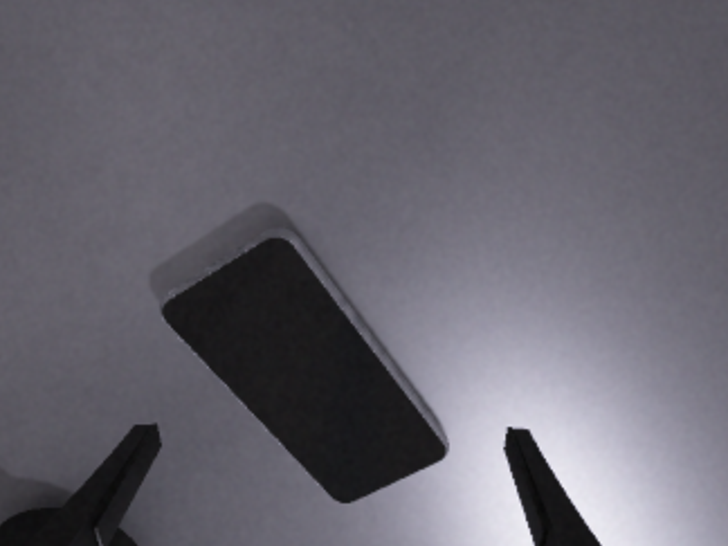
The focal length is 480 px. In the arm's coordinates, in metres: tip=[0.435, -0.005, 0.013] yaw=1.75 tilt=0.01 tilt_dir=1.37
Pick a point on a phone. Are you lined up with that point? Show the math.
Phone: at (304, 367)
Where the gripper would land: (348, 279)
Error right in the image ≈ -0.021 m
Error up in the image ≈ -0.043 m
Image right, in the arm's axes = (cos(yaw), sin(yaw)) = (cos(1.75), sin(1.75)) = (-0.178, 0.984)
Image up, in the arm's axes = (-sin(yaw), cos(yaw)) = (-0.984, -0.178)
Move = error right × image right + error up × image up = -0.021 × (-0.178, 0.984) + (-0.043) × (-0.984, -0.178) = (0.046, -0.013) m
Target = tip + move = (0.435, -0.005) + (0.046, -0.013) = (0.481, -0.018) m
Length of the move = √(0.046² + (-0.013)²) = 0.048 m
Lined up (within 0.02 m)? 0.048 ≥ 0.02, so no
